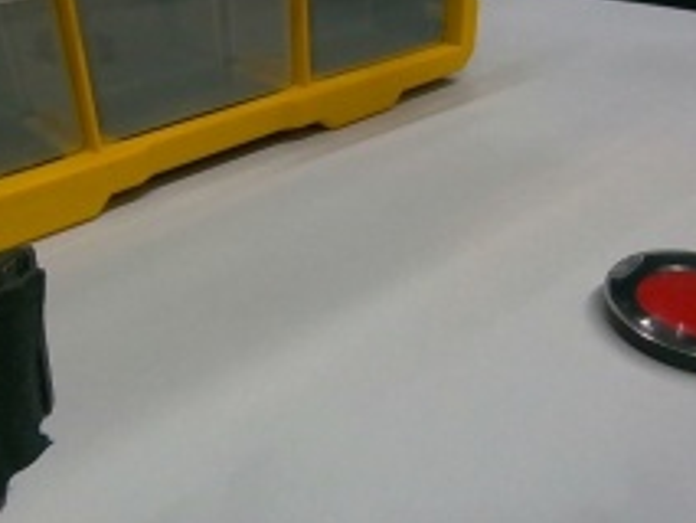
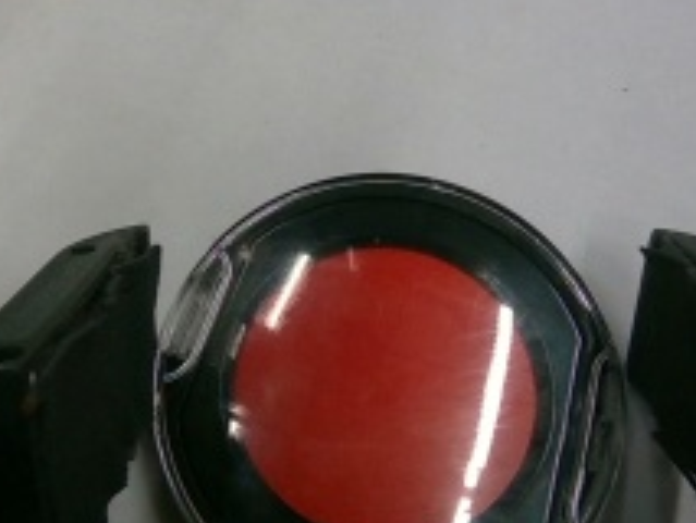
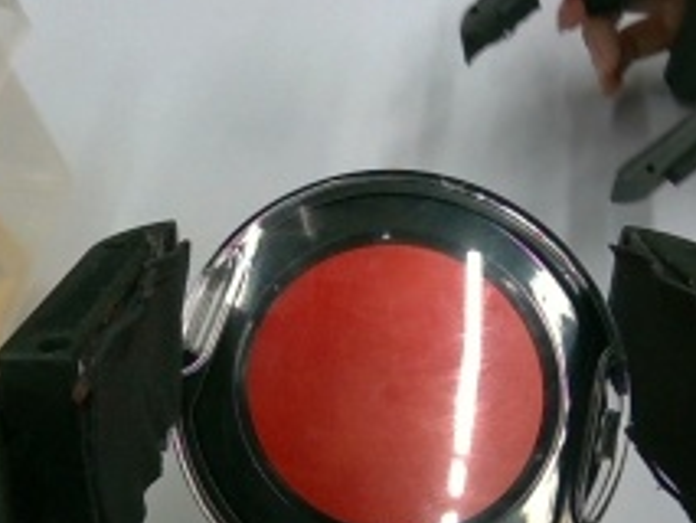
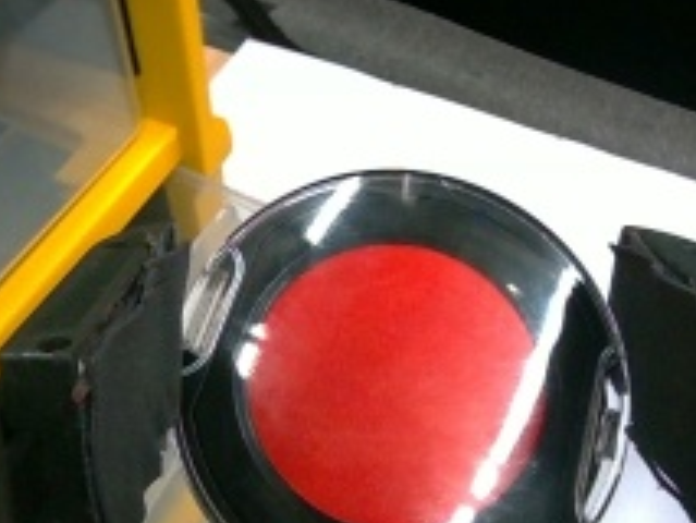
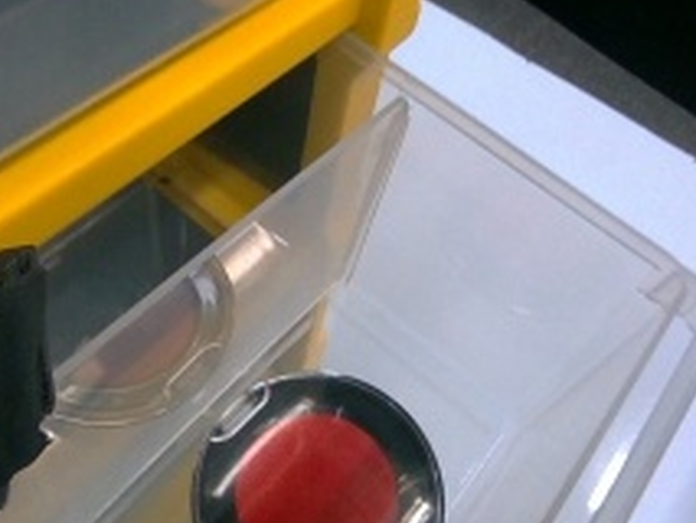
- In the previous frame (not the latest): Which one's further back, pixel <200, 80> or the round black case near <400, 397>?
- For pixel <200, 80> versus the round black case near <400, 397>, the deeper object is pixel <200, 80>.
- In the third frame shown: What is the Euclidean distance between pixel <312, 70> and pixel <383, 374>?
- The straight-line distance between pixel <312, 70> and pixel <383, 374> is 13.6in.
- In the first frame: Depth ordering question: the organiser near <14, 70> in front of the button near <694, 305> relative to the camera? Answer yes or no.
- no
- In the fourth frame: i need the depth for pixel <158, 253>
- Measured from the camera, pixel <158, 253> is 3.6in away.
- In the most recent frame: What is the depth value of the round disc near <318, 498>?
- The depth at the round disc near <318, 498> is 6.8in.
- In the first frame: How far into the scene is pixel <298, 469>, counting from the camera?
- In camera coordinates, pixel <298, 469> has a depth of 7.2in.
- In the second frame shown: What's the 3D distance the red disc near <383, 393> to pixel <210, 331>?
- The 3D distance between the red disc near <383, 393> and pixel <210, 331> comes to 0.9in.
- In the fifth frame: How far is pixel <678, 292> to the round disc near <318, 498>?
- Pixel <678, 292> and the round disc near <318, 498> are 3.7in apart.
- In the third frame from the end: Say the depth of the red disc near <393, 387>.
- The red disc near <393, 387> has a depth from the camera of 3.1in.
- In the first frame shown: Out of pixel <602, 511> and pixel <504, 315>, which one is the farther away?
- Between pixel <602, 511> and pixel <504, 315>, the more distant from the lens is pixel <504, 315>.
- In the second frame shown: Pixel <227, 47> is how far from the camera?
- Pixel <227, 47> appears at a camera distance of 4.9in.
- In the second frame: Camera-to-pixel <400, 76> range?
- From the look of it, pixel <400, 76> is 4.9in from the camera.
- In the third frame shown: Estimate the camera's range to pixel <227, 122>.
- Looking through the camera, pixel <227, 122> is about 15.2in away.
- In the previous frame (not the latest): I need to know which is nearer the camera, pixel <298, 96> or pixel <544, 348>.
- Comparing how far pixel <298, 96> and pixel <544, 348> are from the camera, the nearer is pixel <544, 348>.
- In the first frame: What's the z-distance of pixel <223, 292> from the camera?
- Pixel <223, 292> lies at roughly 9.9in from the camera.
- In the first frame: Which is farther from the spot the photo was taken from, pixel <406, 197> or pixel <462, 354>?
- Out of pixel <406, 197> and pixel <462, 354>, the one further from the camera is pixel <406, 197>.
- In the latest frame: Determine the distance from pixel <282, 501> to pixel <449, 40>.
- The 3D distance between pixel <282, 501> and pixel <449, 40> comes to 15.4in.
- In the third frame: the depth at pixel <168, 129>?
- Along the camera's viewing axis, pixel <168, 129> is 15.2in out.
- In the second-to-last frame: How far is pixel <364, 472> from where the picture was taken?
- Looking through the camera, pixel <364, 472> is about 3.0in away.
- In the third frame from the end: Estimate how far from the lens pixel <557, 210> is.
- Relative to the camera, pixel <557, 210> sits at a depth of 13.6in.
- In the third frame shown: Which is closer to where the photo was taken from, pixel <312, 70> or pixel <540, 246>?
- Between pixel <312, 70> and pixel <540, 246>, the one more in the foreground is pixel <540, 246>.
